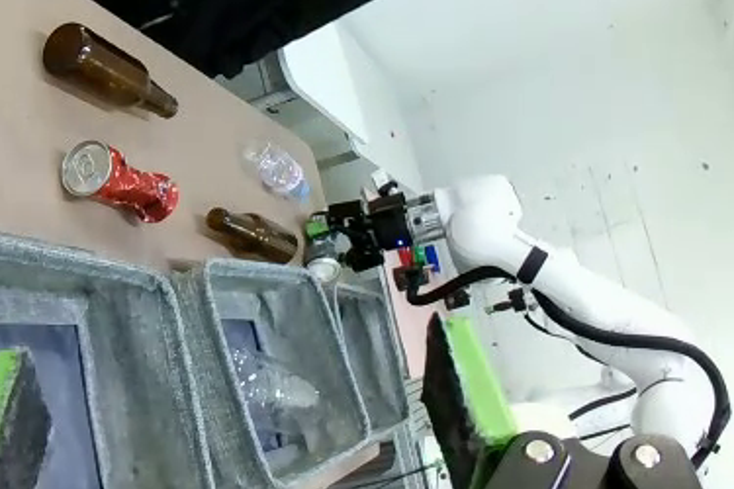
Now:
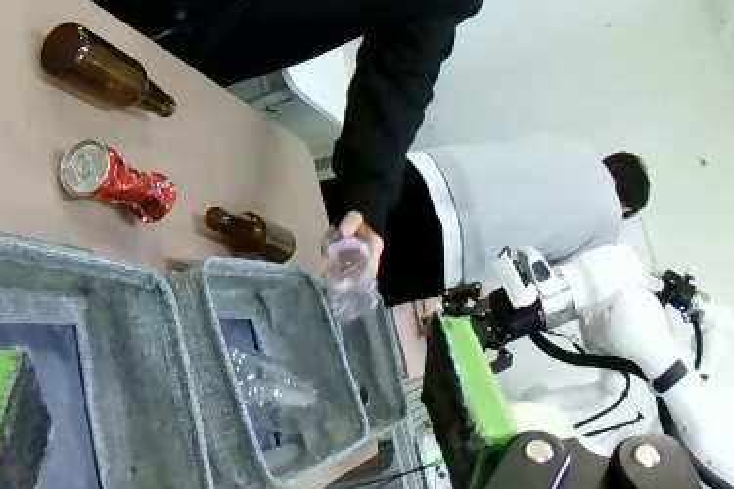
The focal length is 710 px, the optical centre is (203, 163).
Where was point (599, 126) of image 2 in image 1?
[600, 126]
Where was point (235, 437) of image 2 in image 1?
[237, 438]
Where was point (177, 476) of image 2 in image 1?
[178, 477]
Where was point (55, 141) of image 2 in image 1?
[57, 142]
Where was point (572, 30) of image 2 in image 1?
[574, 31]
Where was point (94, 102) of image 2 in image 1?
[96, 103]
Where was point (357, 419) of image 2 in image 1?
[358, 420]
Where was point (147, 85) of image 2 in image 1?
[149, 85]
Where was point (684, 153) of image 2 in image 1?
[686, 156]
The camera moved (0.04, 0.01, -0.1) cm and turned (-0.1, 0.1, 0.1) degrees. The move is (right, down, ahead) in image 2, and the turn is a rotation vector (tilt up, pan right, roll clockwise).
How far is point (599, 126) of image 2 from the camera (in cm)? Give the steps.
Same point in image 1: (600, 126)
Lens distortion: too large to triangulate
Depth by eye ~ 319.0 cm
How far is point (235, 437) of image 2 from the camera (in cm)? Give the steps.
Same point in image 1: (237, 438)
Lens distortion: too large to triangulate
Depth by eye ~ 57.1 cm
